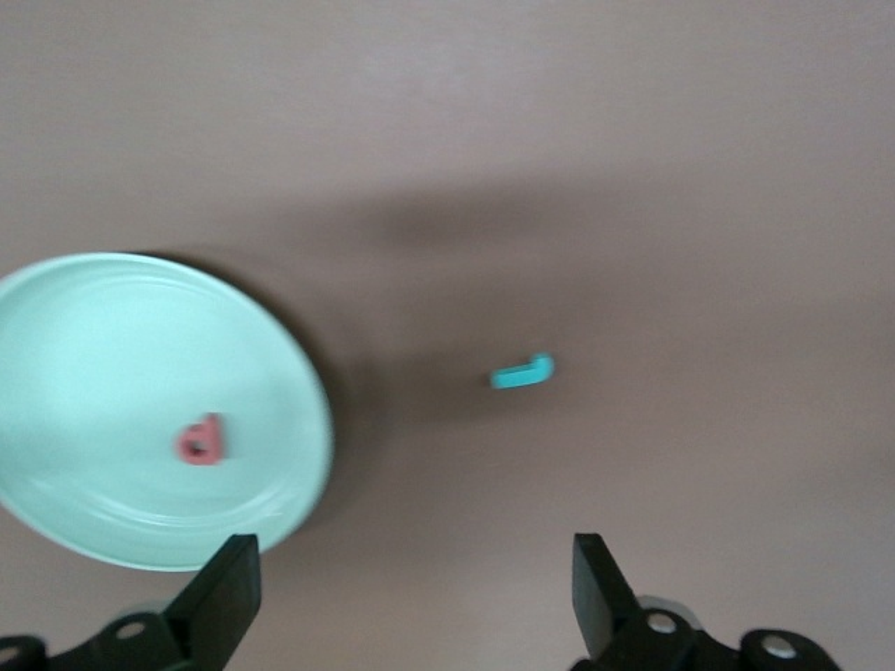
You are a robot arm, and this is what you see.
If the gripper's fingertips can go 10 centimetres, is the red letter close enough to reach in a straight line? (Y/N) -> N.
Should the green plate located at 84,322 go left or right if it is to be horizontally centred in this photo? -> Right.
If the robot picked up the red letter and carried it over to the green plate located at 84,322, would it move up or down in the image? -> Up.
